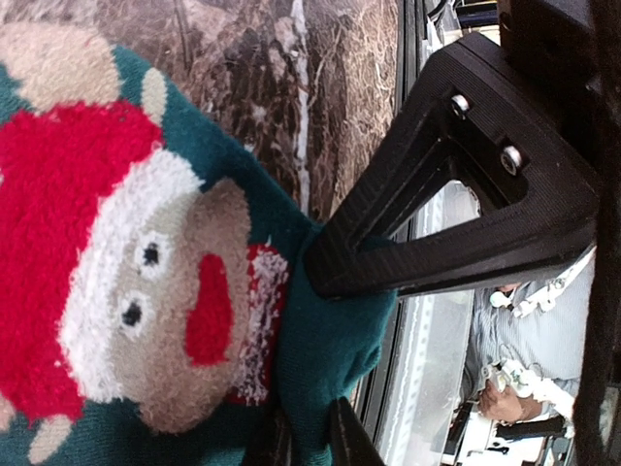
In terms of distance from the camera, does the surface at (185, 244) exceed the surface at (319, 198)?
=> No
Which is the more faraway one, the surface at (316, 358) or the surface at (346, 143)?
=> The surface at (346, 143)
Estimate how far from the lens the surface at (219, 197) is.
=> 7.0 cm
Can you tell how far the surface at (265, 331) is from the camera?
=> 8.2 cm
is the camera less than 3.6 cm away from the surface at (184, 320)
=> No
what is distance between the surface at (185, 244) and the surface at (184, 320)
=> 1.5 cm
Now find how far the surface at (319, 198) is from the surface at (265, 331).
=> 5.2 cm
